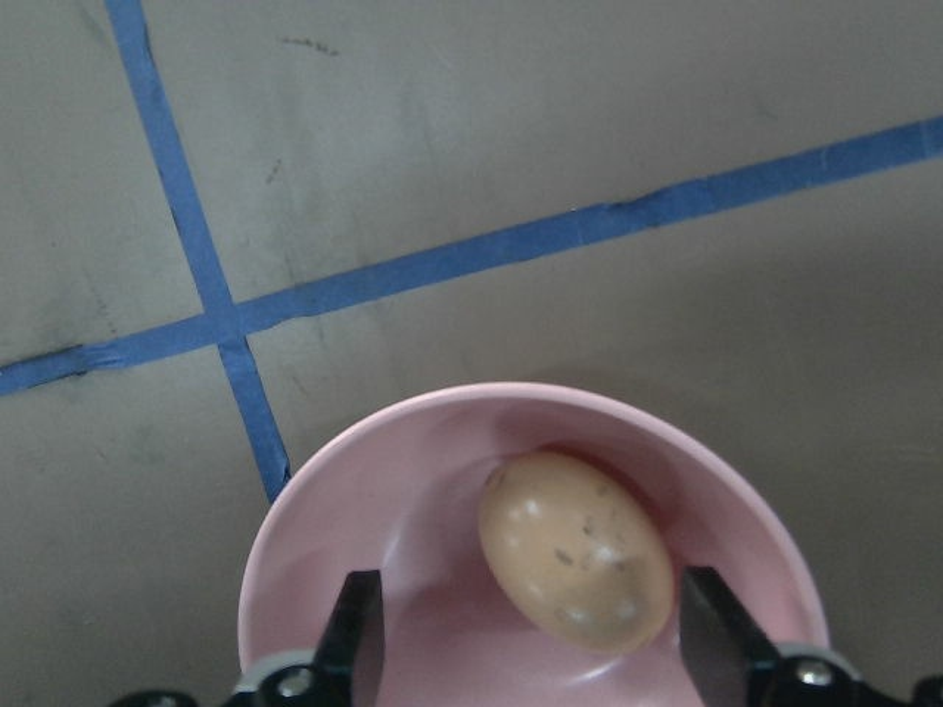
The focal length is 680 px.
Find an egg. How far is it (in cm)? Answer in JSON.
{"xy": [575, 551], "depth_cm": 16.9}
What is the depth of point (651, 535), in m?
0.175
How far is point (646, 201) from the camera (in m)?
0.186
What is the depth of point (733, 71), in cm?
17.8
